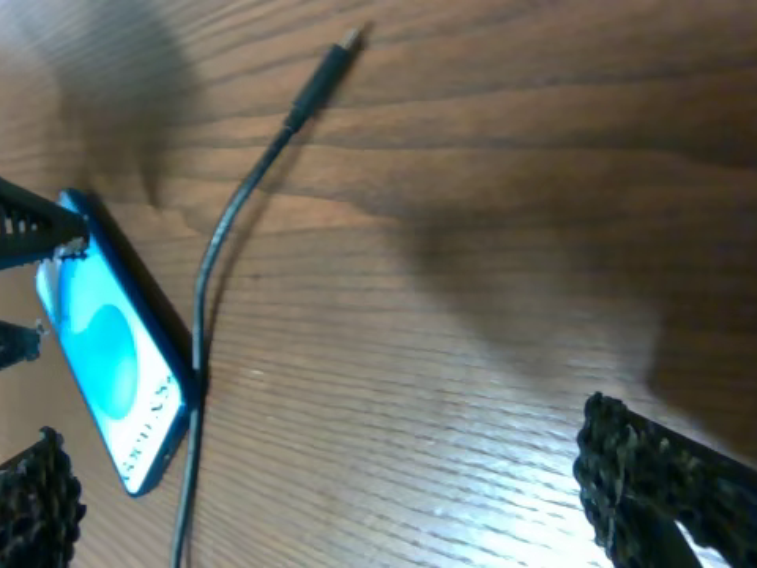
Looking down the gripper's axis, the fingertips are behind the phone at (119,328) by 0.13 meters.
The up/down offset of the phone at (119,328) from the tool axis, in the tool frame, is 0.05 meters down.
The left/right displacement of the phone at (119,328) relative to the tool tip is 0.09 meters to the left.
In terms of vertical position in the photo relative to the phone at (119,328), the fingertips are further down.
